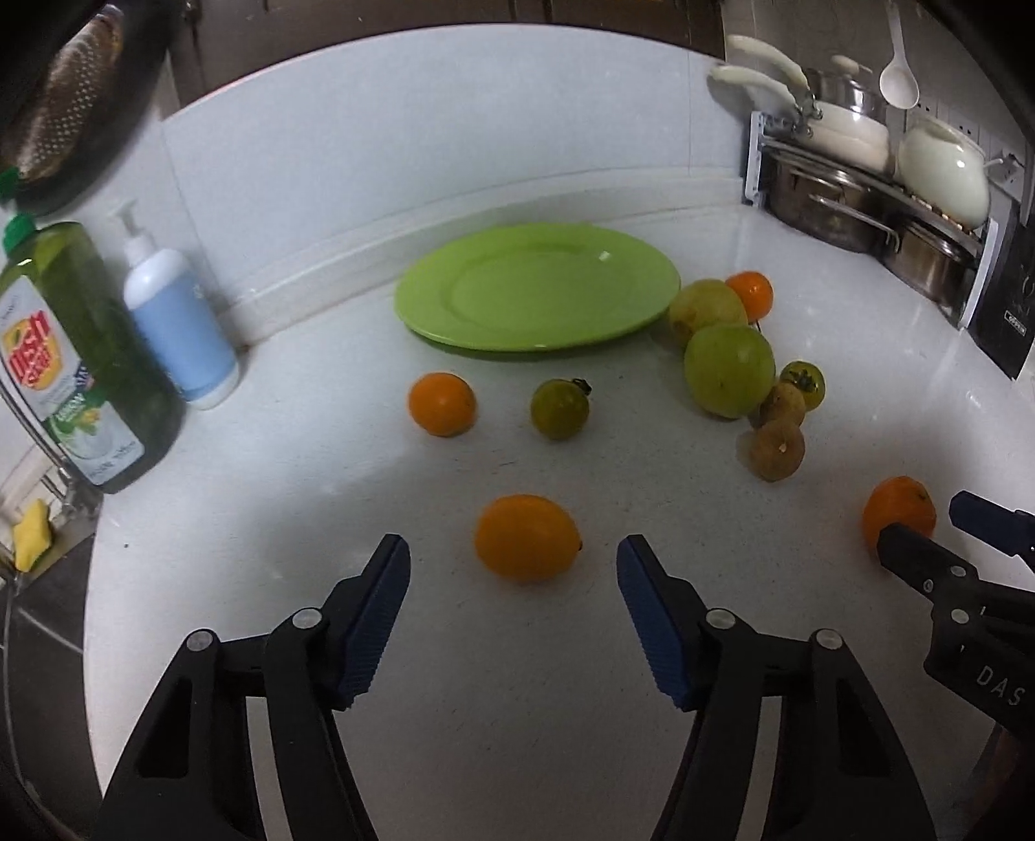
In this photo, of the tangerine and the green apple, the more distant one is the tangerine.
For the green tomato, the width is 2.8 cm.
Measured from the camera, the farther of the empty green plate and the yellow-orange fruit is the empty green plate.
